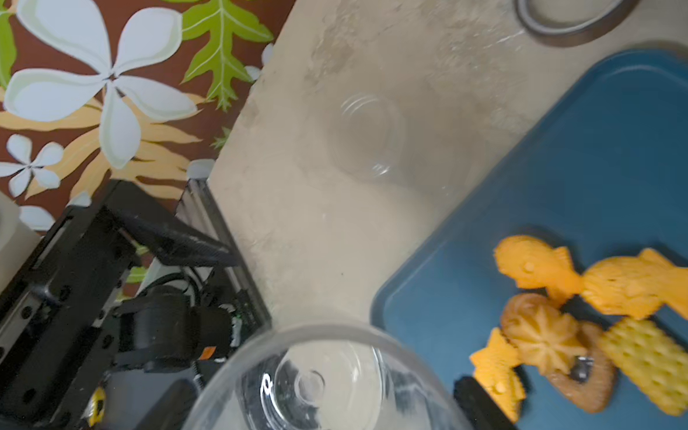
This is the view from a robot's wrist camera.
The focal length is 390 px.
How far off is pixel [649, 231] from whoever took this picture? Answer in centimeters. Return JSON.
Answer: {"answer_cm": 27.0}
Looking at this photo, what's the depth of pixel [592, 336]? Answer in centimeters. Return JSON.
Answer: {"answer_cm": 27.5}
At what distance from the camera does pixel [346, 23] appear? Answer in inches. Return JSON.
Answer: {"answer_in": 19.8}
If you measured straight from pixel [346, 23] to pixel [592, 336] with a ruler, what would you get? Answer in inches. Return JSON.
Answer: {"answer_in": 16.4}
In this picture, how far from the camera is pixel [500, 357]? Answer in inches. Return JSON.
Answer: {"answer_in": 12.2}
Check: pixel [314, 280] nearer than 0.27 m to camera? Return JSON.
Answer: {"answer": false}
